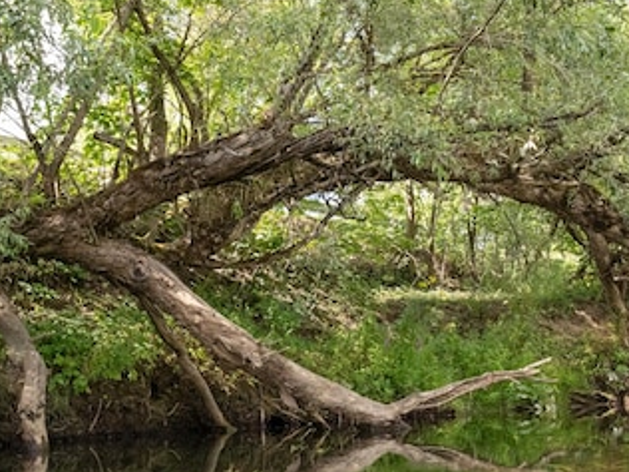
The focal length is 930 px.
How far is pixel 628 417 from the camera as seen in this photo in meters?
11.3

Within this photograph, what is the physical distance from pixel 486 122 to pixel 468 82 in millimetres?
368

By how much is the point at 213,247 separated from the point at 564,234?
13.8 feet

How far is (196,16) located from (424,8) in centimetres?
371

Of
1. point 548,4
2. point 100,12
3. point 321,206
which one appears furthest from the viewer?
point 321,206

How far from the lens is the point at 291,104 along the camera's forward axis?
319 inches

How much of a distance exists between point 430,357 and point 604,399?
234 centimetres

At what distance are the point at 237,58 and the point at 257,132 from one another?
670 mm

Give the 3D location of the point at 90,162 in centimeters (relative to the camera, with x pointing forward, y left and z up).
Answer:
(1159, 279, 91)

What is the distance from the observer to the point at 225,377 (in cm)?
996

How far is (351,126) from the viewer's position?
7429 mm

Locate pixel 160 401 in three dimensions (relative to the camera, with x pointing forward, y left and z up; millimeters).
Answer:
(9609, 1621, -1734)

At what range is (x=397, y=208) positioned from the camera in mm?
14619

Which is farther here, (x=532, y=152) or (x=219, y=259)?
(x=219, y=259)

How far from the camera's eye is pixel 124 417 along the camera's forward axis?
9406 mm

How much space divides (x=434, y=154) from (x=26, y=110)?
3.57m

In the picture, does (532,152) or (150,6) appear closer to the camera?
(532,152)

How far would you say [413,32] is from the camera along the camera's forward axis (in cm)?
745

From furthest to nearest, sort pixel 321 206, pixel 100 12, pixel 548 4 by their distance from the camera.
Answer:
1. pixel 321 206
2. pixel 100 12
3. pixel 548 4

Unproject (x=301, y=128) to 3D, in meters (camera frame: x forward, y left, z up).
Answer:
(8.37, 0.12, 0.95)

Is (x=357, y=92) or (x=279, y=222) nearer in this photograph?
(x=357, y=92)

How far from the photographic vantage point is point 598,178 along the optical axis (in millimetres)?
8530

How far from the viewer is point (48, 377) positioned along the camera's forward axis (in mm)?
8764
